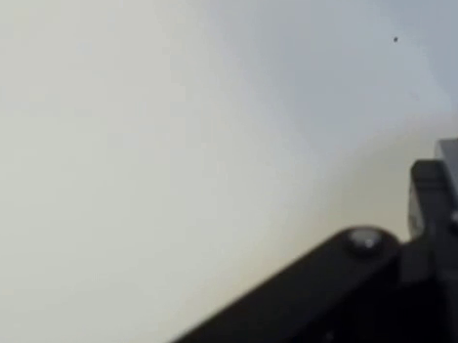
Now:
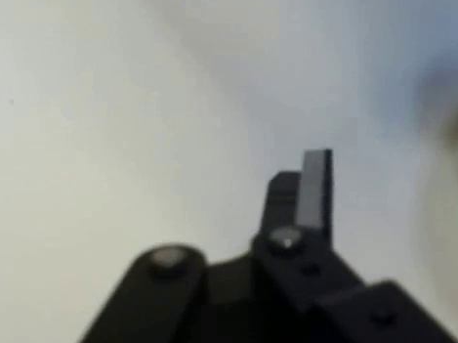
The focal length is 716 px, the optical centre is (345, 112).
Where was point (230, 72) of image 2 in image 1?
out of view
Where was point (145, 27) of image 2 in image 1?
out of view
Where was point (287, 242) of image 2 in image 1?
on the gripper
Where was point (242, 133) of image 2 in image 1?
[206, 30]
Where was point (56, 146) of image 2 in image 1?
[49, 1]
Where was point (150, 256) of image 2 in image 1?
on the gripper
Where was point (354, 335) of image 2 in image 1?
on the gripper
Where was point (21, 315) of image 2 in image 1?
out of view
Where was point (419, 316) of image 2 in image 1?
on the gripper
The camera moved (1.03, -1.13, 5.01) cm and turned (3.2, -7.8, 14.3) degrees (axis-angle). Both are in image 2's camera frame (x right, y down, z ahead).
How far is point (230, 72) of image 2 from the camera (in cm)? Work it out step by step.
Match in image 1: out of view, so can't triangulate
Estimated depth ≈ 18.5 cm
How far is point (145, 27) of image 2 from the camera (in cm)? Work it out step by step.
Match in image 1: out of view, so can't triangulate
Estimated depth ≈ 18.1 cm
